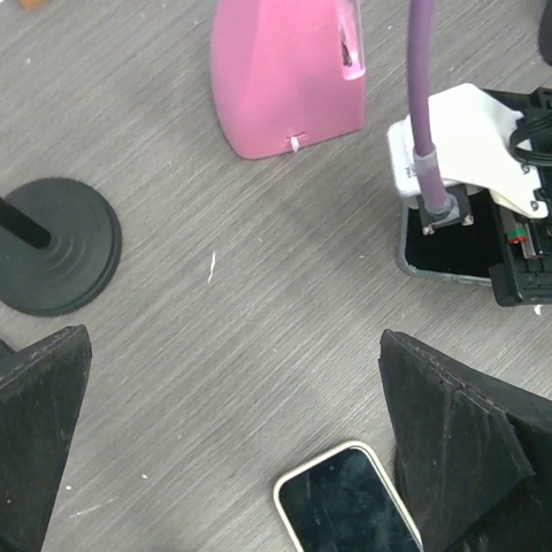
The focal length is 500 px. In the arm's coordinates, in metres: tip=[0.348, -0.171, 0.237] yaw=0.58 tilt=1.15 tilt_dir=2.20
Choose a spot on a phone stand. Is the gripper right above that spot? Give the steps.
Phone stand: pixel (53, 236)
Spot straight below the gripper: (264, 386)
Gap right in the image ≈ -0.159 m
Gap up in the image ≈ 0.111 m
Image right, in the arm's axes = (cos(yaw), sin(yaw)) = (cos(0.58), sin(0.58)) = (0.836, 0.548)
Image up, in the arm's axes = (-sin(yaw), cos(yaw)) = (-0.548, 0.836)
Move = gap right × image right + gap up × image up = -0.159 × (0.836, 0.548) + 0.111 × (-0.548, 0.836) = (-0.194, 0.006) m
New position = tip + move = (0.348, -0.171) + (-0.194, 0.006) = (0.154, -0.165) m
Length of the move = √((-0.194)² + 0.006²) = 0.194 m
Lined up (within 0.02 m)? 0.194 ≥ 0.02, so no
